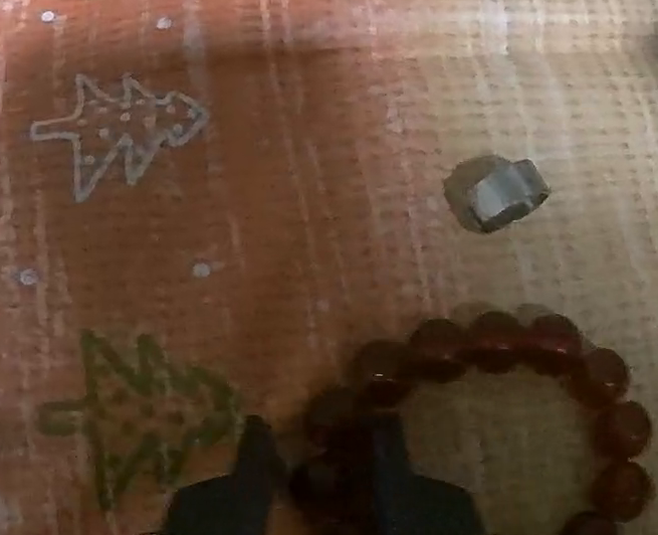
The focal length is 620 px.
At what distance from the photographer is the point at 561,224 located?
135 millimetres

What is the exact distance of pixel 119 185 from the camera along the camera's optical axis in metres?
0.13

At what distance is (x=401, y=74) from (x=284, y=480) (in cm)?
9.6

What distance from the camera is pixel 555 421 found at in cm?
12.1

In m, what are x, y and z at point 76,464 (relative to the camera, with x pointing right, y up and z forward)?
(-0.050, -0.038, 0.110)

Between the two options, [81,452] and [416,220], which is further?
[416,220]

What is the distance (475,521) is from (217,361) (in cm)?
6.0

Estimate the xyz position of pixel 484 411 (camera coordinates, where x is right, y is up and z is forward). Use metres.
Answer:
(0.032, -0.029, 0.121)

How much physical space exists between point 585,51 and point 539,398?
0.307 feet

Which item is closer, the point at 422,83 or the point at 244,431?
the point at 244,431

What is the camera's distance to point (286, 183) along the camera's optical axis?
0.441ft

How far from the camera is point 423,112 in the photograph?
0.465 ft

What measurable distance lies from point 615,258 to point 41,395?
13.0 centimetres

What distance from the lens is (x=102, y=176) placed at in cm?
13.1

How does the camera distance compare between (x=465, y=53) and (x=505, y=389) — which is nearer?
(x=505, y=389)

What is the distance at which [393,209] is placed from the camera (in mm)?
134

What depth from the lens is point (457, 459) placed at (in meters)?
0.12

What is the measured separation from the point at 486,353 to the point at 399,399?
20 mm

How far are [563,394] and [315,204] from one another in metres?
0.07

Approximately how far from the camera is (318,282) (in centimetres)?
12.8

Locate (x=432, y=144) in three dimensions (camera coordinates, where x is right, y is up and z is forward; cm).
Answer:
(2.4, 2.8, 13.9)
